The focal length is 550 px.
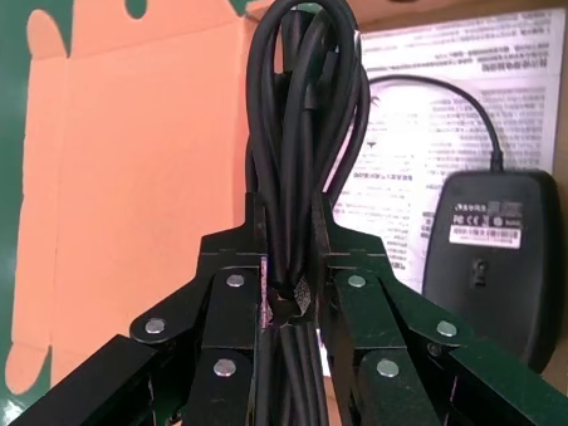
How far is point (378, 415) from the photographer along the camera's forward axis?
86 mm

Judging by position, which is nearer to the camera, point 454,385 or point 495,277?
point 454,385

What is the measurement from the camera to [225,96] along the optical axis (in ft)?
1.112

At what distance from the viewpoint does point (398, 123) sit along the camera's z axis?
296 mm

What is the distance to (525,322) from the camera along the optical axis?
23.4cm

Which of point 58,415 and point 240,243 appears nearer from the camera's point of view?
point 58,415

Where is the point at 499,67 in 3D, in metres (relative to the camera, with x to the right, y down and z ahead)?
(0.103, -0.070, 0.264)

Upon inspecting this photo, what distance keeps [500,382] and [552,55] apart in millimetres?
201

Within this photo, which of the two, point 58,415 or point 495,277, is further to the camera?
point 495,277

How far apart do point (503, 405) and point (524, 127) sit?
0.640ft

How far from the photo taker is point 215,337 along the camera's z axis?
0.340 ft

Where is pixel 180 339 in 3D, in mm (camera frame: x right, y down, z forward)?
(-21, 25, 107)

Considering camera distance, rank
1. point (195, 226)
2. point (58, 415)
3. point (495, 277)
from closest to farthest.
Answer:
point (58, 415) < point (495, 277) < point (195, 226)

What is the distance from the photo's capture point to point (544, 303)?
0.232 m

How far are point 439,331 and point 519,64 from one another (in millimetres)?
192

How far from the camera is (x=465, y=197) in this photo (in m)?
0.255

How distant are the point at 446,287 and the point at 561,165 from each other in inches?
2.94

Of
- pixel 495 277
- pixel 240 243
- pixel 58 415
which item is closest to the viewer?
pixel 58 415

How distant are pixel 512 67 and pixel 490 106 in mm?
20

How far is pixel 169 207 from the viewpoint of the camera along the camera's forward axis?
0.374 m

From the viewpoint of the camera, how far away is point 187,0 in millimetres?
368

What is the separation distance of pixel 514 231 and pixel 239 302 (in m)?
0.165

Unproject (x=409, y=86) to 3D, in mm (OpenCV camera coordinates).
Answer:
(66, -67, 292)
